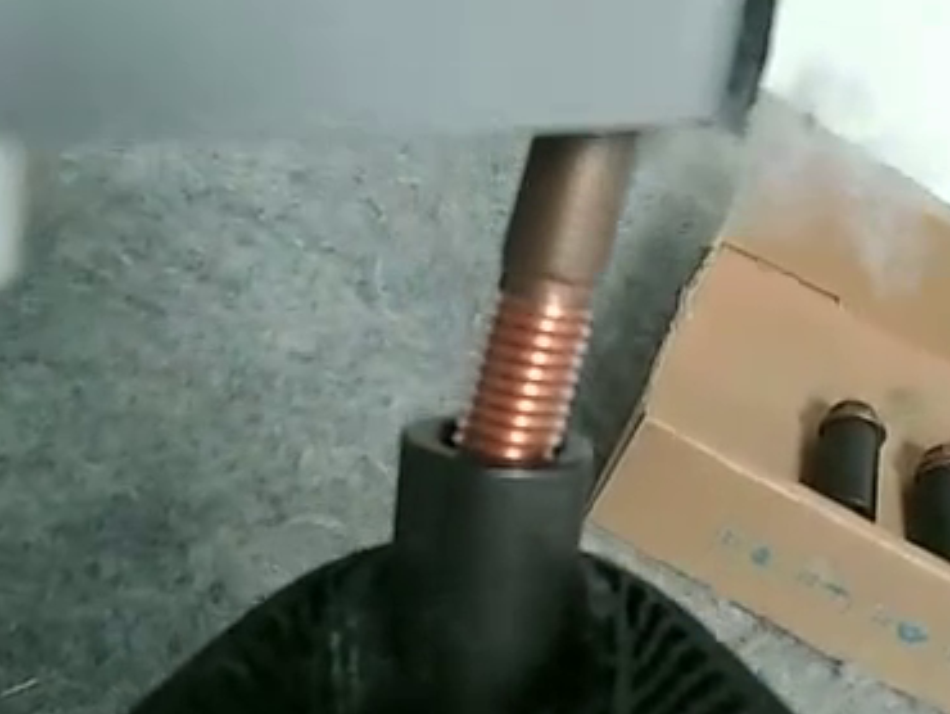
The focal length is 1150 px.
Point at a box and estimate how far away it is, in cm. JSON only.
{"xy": [941, 327], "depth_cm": 41.5}
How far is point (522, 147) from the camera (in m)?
0.44
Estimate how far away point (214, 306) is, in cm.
34.3
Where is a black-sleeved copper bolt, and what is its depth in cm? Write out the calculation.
Pixel: (851, 437)
Edges: (813, 450), (876, 462)
Size in the image = √((876 − 813)² + (462 − 450)²) = 64 px
Real size ≈ 2.0 cm
Distance from the camera = focal length × real size ÷ size in the image = 1150 × 2.0 ÷ 64 = 35.9 cm
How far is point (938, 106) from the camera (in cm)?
48.5
